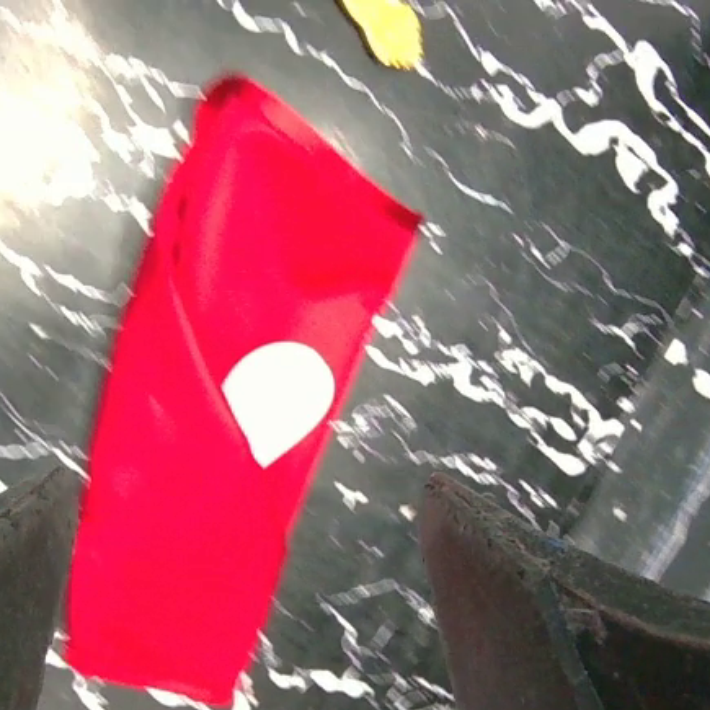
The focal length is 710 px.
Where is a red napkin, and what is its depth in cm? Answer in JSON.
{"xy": [275, 257], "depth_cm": 28.8}
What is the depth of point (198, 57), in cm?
28.9
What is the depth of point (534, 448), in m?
0.378
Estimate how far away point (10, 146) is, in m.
0.275
